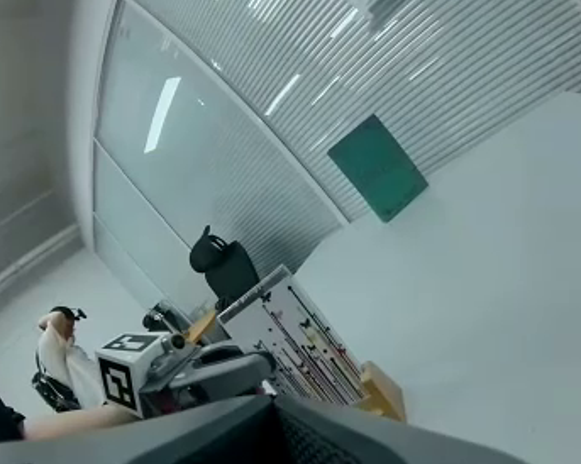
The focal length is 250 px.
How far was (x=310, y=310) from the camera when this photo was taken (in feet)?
0.672

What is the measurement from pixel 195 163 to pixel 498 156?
1322 mm

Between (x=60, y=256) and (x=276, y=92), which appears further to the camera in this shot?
(x=60, y=256)

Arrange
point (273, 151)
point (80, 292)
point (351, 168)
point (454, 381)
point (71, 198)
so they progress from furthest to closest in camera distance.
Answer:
point (80, 292) → point (71, 198) → point (273, 151) → point (351, 168) → point (454, 381)

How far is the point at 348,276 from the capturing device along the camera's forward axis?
1.925ft

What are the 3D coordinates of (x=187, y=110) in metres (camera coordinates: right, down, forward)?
(-0.507, -0.620, 1.199)

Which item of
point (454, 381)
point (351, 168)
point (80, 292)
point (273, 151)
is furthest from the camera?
point (80, 292)

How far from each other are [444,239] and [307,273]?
524mm

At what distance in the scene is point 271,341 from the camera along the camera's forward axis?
21.6 cm

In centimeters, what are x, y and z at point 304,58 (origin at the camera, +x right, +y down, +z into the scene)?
(5.0, -60.9, 83.1)

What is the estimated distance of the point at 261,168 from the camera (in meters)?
1.159

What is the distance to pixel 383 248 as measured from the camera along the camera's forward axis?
578 mm

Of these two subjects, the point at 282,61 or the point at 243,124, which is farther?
the point at 243,124

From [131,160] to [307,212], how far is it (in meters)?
1.375

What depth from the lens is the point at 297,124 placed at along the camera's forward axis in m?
0.972

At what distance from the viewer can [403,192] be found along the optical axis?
69.6cm

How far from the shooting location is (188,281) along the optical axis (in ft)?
6.968

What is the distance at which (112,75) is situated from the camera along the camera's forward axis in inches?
52.16

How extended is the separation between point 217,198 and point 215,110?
475 millimetres

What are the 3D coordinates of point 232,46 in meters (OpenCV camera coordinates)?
(-0.218, -0.746, 0.918)

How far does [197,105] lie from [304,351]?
1.273m

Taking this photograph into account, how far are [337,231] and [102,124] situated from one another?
187.8 centimetres

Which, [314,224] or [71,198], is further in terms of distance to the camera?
[71,198]
